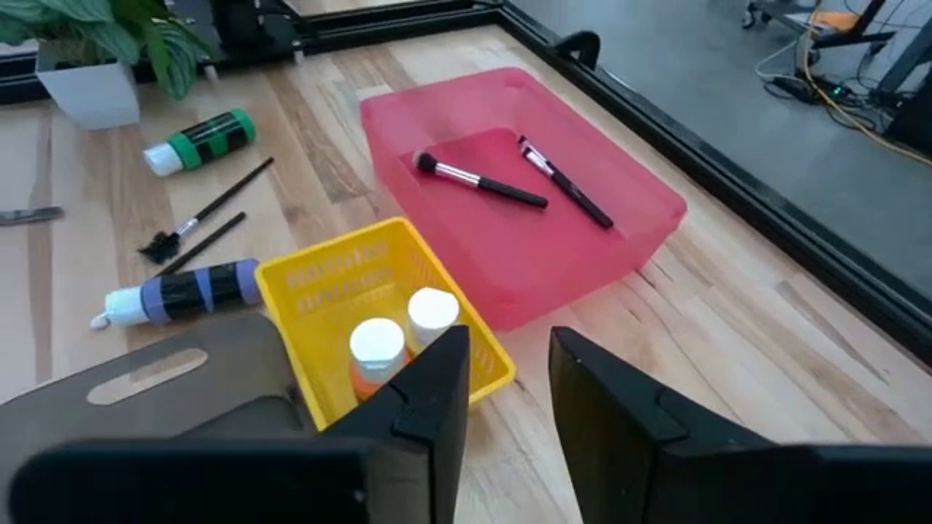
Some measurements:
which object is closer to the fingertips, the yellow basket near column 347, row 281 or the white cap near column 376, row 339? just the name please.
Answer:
white cap
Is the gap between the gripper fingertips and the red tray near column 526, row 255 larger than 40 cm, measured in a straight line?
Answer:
No
